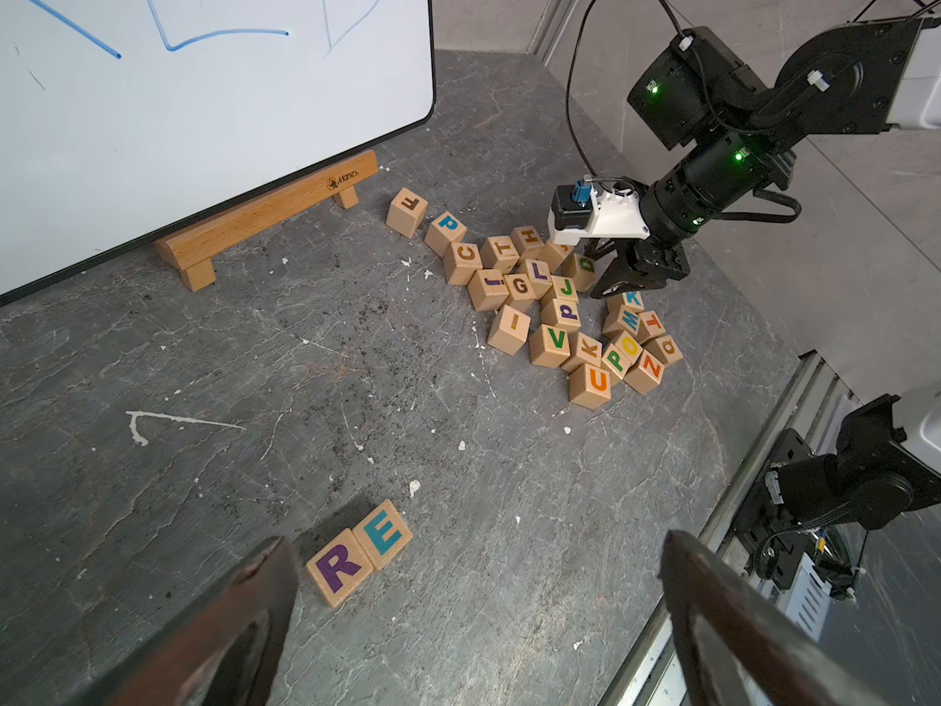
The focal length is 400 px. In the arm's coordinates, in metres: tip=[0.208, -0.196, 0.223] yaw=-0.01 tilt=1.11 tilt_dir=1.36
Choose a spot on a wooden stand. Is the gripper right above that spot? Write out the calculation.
Wooden stand: at (186, 248)
Where the gripper would land: (357, 603)
Offset right in the picture ≈ -0.153 m
Offset up in the picture ≈ 0.184 m
Picture right, in the arm's axes = (cos(yaw), sin(yaw)) = (cos(-0.01), sin(-0.01)) = (1.000, -0.010)
Picture up, in the arm's axes = (-sin(yaw), cos(yaw)) = (0.010, 1.000)
Move = offset right × picture right + offset up × picture up = -0.153 × (1.000, -0.010) + 0.184 × (0.010, 1.000) = (-0.151, 0.186) m
Target = tip + move = (0.208, -0.196) + (-0.151, 0.186) = (0.057, -0.010) m
Length of the move = √((-0.151)² + 0.186²) = 0.240 m
Lined up (within 0.02 m)? 0.240 ≥ 0.02, so no
